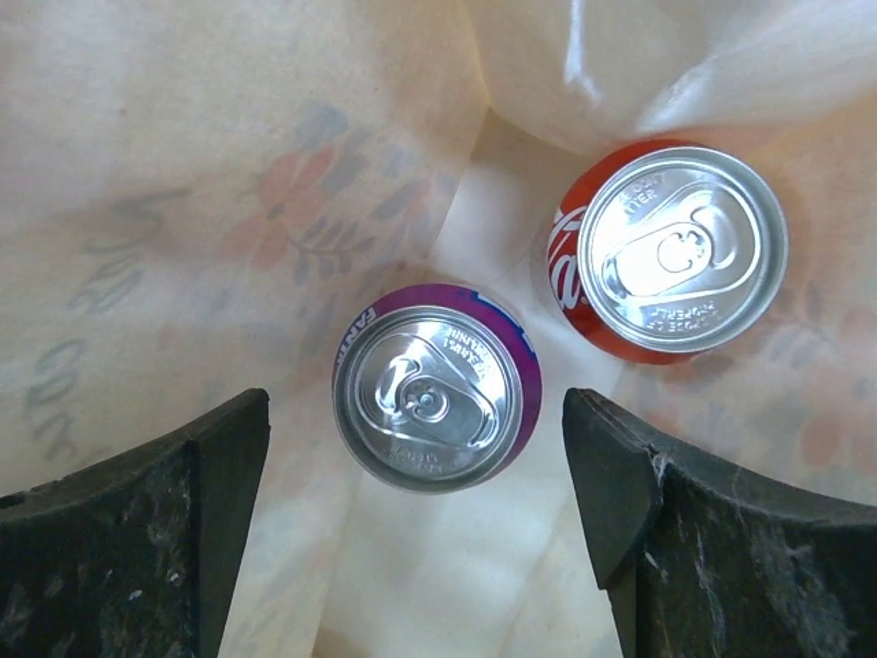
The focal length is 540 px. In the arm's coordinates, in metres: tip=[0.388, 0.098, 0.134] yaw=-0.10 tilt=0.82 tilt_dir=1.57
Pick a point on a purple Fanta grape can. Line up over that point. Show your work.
Purple Fanta grape can: at (436, 380)
Spot straight below the gripper: (418, 395)
Error right in the image ≈ 0.006 m
Error up in the image ≈ 0.005 m
Image right, in the arm's axes = (cos(yaw), sin(yaw)) = (cos(-0.10), sin(-0.10)) = (0.995, -0.100)
Image up, in the arm's axes = (-sin(yaw), cos(yaw)) = (0.100, 0.995)
Move = error right × image right + error up × image up = 0.006 × (0.995, -0.100) + 0.005 × (0.100, 0.995) = (0.006, 0.004) m
New position = tip + move = (0.388, 0.098) + (0.006, 0.004) = (0.394, 0.102) m
Distance to move = √(0.006² + 0.004²) = 0.007 m
Lined up before moving (within 0.02 m)? 0.007 < 0.02, so yes
